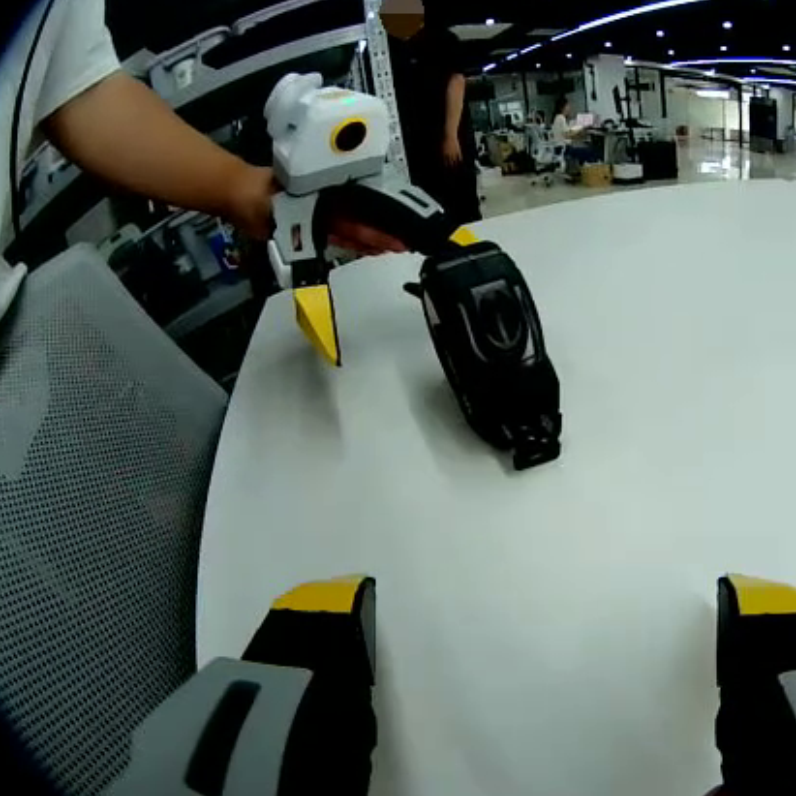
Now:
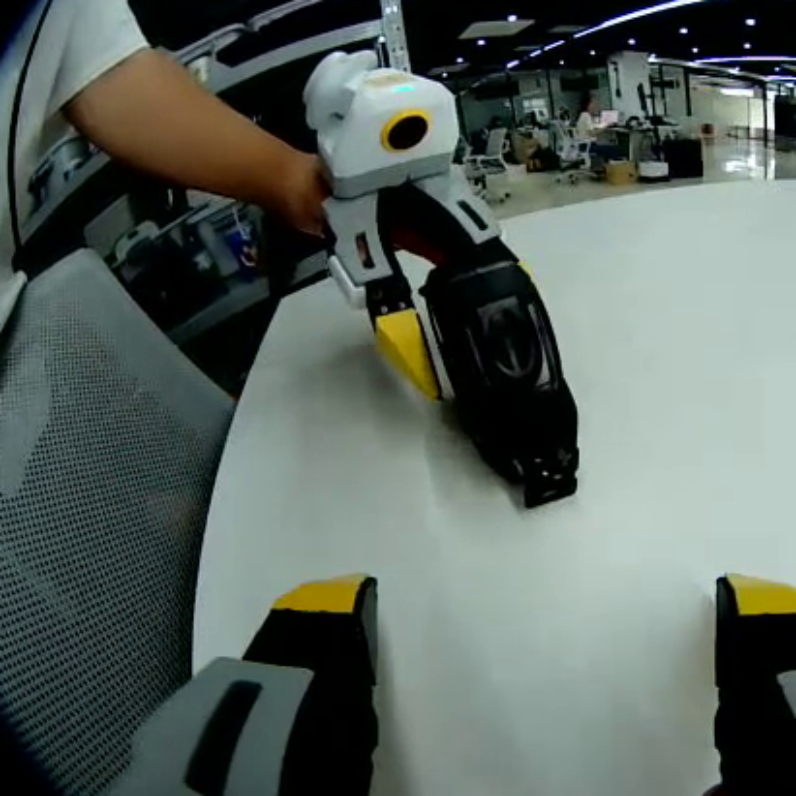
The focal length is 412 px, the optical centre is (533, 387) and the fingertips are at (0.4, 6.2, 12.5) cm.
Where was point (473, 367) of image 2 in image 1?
[466, 341]
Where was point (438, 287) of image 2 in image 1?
[433, 273]
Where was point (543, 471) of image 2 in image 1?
[530, 436]
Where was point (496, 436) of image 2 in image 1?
[486, 406]
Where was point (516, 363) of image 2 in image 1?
[505, 335]
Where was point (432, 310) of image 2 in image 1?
[429, 294]
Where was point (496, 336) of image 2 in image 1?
[488, 311]
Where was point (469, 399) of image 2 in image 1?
[465, 373]
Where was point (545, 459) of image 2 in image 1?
[531, 426]
